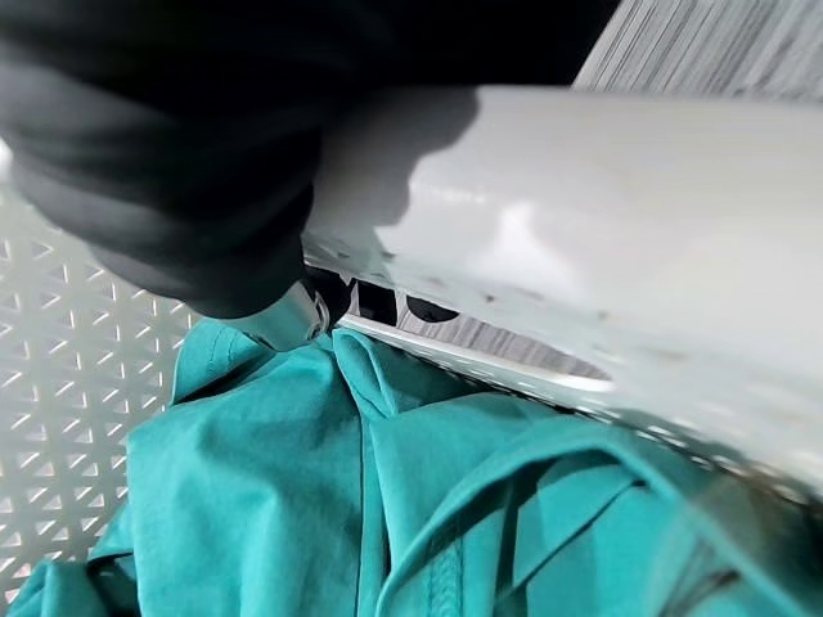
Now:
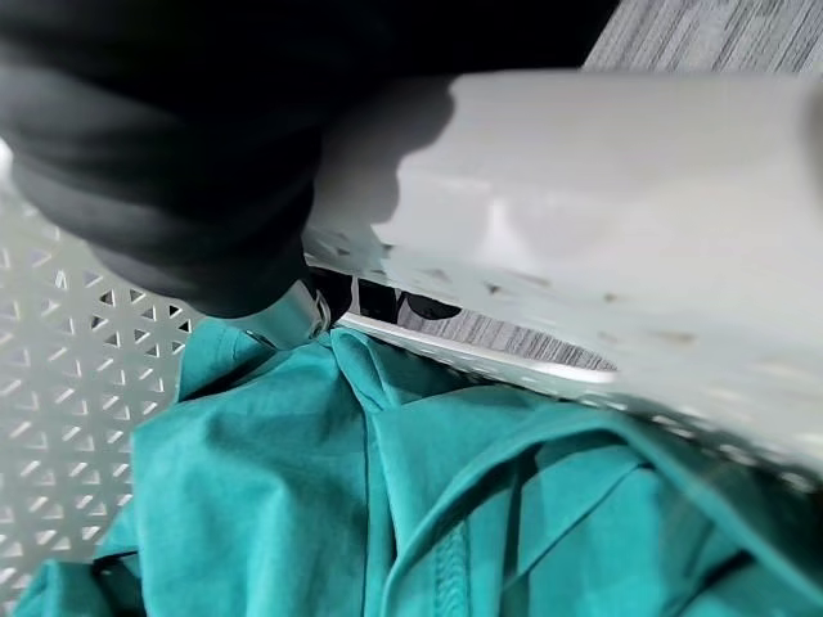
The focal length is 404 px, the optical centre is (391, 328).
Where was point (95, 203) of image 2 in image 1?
on the gripper
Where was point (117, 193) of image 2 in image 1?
on the gripper
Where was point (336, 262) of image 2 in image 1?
on the gripper
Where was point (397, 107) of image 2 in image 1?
moved
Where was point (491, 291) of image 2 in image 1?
on the gripper
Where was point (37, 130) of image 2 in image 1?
on the gripper
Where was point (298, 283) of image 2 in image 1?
on the gripper
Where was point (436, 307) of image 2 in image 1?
on the gripper
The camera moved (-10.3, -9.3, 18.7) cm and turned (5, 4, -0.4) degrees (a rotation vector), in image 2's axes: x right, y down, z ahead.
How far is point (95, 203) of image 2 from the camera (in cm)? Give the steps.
Same point in image 1: it moves with the camera, so can't triangulate
Depth by eye ≈ 6.0 cm
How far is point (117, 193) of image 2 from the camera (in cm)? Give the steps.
Same point in image 1: it moves with the camera, so can't triangulate
Depth by eye ≈ 5.7 cm
